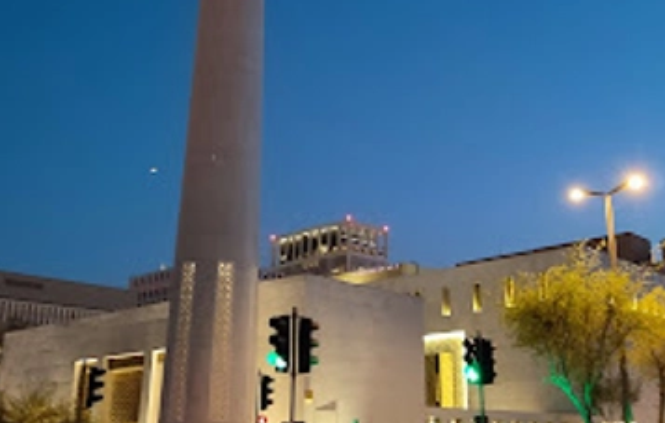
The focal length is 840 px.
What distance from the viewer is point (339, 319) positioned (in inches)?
1779

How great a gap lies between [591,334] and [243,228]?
1751 cm

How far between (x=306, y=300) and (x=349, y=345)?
12.0ft

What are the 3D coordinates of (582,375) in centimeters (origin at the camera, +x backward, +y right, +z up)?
(-3869, 1160, -762)

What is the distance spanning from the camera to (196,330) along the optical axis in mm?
40776

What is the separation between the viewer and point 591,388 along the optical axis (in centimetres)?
3617

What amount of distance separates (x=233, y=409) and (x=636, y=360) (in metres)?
21.6

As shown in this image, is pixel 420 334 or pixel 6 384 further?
pixel 6 384

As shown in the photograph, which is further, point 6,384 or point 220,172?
point 6,384

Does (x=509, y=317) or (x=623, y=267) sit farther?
(x=623, y=267)

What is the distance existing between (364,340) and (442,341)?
61.1ft

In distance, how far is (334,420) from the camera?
1698 inches

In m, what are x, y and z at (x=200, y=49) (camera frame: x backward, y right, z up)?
(-44.84, -6.95, 8.57)

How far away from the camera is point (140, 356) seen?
52.9 metres

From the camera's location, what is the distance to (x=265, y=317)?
46.1 meters

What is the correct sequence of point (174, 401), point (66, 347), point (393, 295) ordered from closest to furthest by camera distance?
point (174, 401) → point (393, 295) → point (66, 347)

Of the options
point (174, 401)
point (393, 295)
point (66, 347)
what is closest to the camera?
point (174, 401)

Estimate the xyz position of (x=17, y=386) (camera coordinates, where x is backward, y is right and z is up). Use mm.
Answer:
(-63140, -22610, -12590)

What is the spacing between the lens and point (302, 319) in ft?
73.0

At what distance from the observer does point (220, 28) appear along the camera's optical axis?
44630mm

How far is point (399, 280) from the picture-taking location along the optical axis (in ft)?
219

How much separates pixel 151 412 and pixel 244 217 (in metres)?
13.8

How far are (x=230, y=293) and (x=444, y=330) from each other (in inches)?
1002
